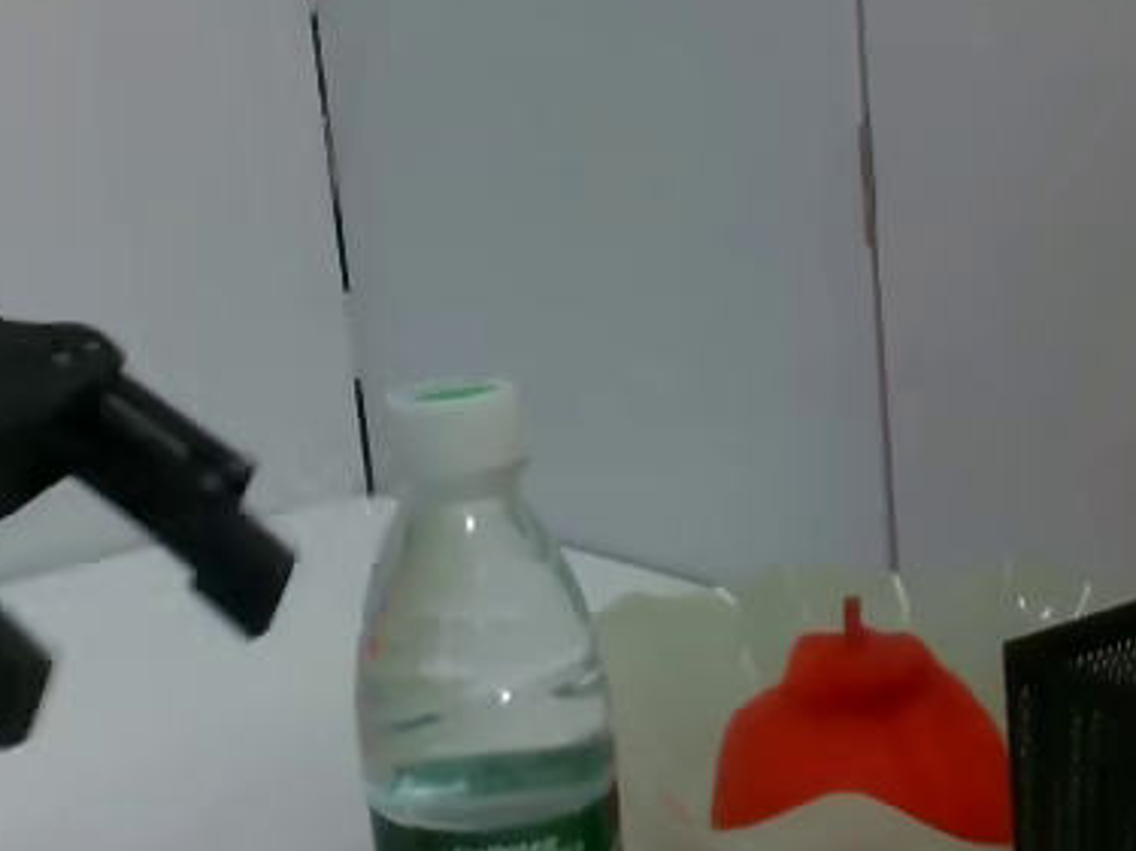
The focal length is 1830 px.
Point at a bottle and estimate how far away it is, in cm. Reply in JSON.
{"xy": [483, 673], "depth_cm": 41.7}
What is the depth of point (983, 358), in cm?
68.5
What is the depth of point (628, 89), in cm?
82.2
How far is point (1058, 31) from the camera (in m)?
0.63
